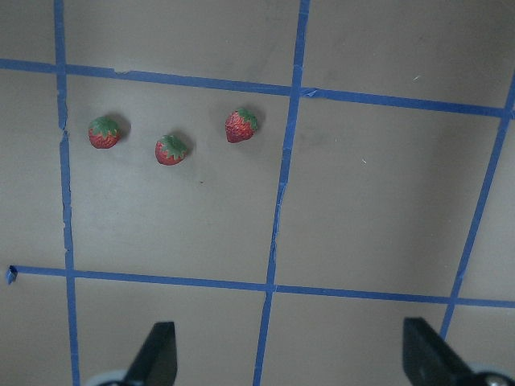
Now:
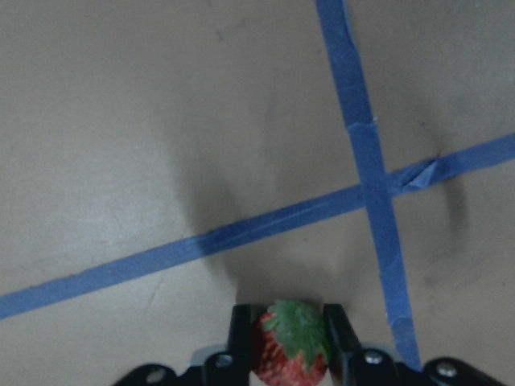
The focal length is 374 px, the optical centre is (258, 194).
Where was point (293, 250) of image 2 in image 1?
[260, 102]
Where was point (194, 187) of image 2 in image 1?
[237, 63]
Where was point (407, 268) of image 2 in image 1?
[296, 128]
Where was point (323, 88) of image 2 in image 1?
[291, 49]
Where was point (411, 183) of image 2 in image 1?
[307, 95]
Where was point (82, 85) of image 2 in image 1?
[219, 14]
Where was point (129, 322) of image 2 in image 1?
[191, 104]
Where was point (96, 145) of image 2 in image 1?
[213, 35]
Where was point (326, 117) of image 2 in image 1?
[288, 59]
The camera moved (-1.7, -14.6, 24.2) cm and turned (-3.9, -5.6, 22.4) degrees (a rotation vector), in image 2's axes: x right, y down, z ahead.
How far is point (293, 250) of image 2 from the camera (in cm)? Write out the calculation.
Same point in image 1: (260, 102)
Lens distortion: small
With the camera's turn undone = (260, 102) rotated by (3.9, 5.6, -22.4) degrees = (255, 74)
Shift in y = 74 − 250 = -176 px
Pixels from centre = 74 − 194 = -120 px
Depth = (focal length × move down − pixels from centre × move ahead) / shift = (374 × (-14.6) − (-120) × 24.2) / (-176) = (-5460.4 − (-2904)) / (-176) = -2556.4 / (-176) = 14.5 cm
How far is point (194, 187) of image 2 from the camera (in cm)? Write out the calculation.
Same point in image 1: (237, 63)
Lens distortion: small
With the camera's turn undone = (237, 63) rotated by (3.9, 5.6, -22.4) degrees = (218, 47)
Shift in y = 47 − 187 = -140 px
Pixels from centre = 47 − 194 = -147 px
Depth = (focal length × move down − pixels from centre × move ahead) / shift = (374 × (-14.6) − (-147) × 24.2) / (-140) = (-5460.4 − (-3557.4)) / (-140) = -1903 / (-140) = 13.6 cm
